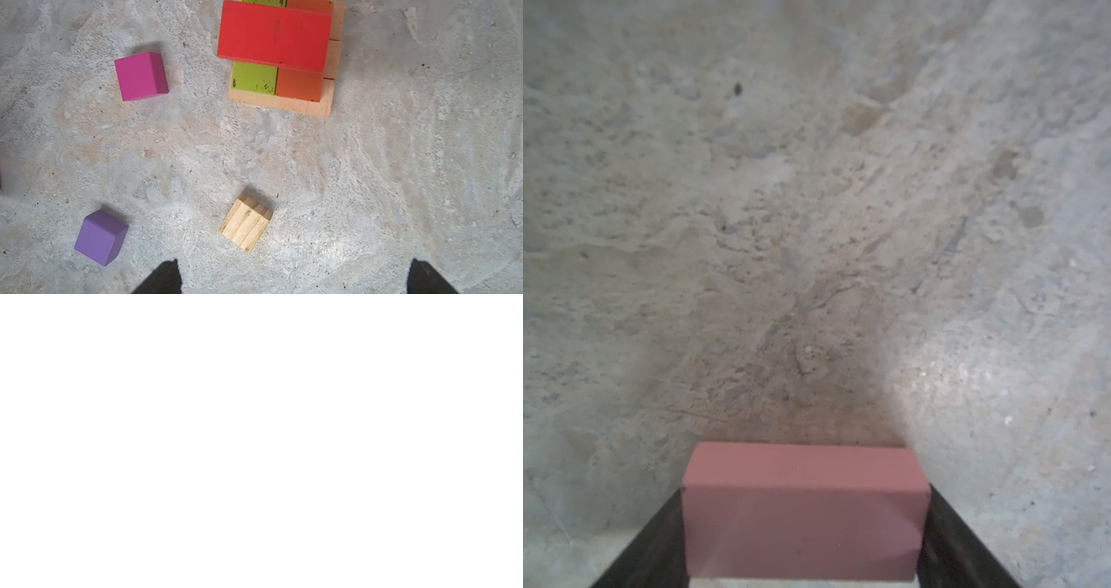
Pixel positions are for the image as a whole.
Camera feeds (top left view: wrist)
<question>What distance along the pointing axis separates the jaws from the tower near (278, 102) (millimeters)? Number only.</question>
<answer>121</answer>
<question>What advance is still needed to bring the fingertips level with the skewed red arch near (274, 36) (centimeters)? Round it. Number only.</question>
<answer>9</answer>
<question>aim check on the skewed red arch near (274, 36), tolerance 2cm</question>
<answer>no</answer>
